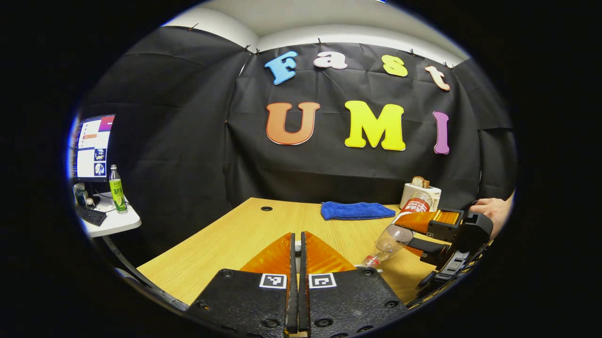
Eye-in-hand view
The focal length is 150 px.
1. If I'm looking through this camera, how far away is pixel x=203, y=96 (centimetres)?
It's roughly 64.8 cm from the lens.
2. distance camera pixel x=253, y=224
I need it in centimetres.
It's 48.0 cm away.
3. Tell me how far into the scene pixel x=341, y=213 sits, measured from the camera. I need it in centimetres.
Maybe 57.9 cm.
4. Which one is more distant from the lens: pixel x=409, y=172 or pixel x=316, y=72?
Pixel x=316, y=72 is farther.
5. Need depth of pixel x=379, y=190 from the camera. I need it in centimetres.
Its depth is about 72.3 cm.
6. What's the z-distance of pixel x=376, y=70 from the camera (centimetres)?
Somewhere near 67.2 cm.
